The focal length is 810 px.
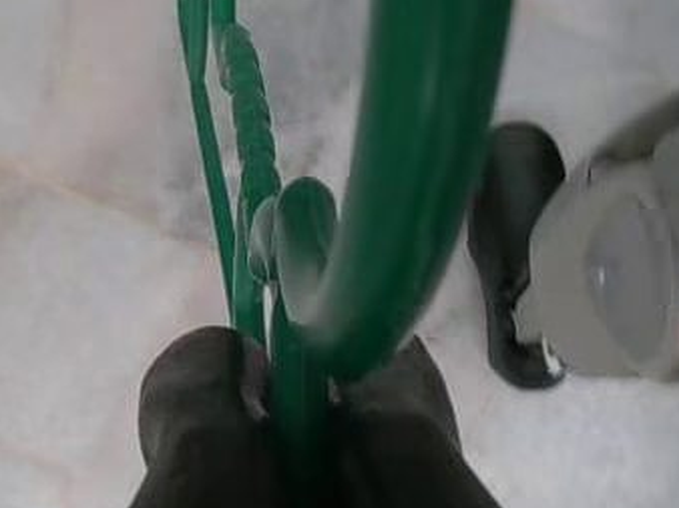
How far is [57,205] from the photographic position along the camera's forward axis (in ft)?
2.060

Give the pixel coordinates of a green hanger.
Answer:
(422,95)

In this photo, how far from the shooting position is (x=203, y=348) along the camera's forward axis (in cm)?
8.4

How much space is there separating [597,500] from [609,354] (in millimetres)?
382

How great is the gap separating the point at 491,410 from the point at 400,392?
593mm

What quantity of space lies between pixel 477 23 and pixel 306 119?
0.558 meters

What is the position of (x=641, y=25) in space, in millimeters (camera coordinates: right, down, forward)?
(210, -160, 626)

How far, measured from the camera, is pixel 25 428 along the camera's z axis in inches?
25.06

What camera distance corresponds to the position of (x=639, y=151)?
30.1 centimetres

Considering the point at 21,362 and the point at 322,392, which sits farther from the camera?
the point at 21,362

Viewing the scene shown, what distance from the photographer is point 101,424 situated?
639 mm

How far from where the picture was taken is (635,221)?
0.935 ft

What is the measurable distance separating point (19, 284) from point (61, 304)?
0.039 m

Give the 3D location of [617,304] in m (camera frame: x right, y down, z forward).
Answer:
(0.096, 0.018, 0.298)

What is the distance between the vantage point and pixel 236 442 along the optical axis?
7.0cm

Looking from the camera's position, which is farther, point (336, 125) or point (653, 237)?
point (336, 125)

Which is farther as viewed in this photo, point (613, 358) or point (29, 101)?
point (29, 101)

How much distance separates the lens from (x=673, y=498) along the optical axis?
25.59 inches
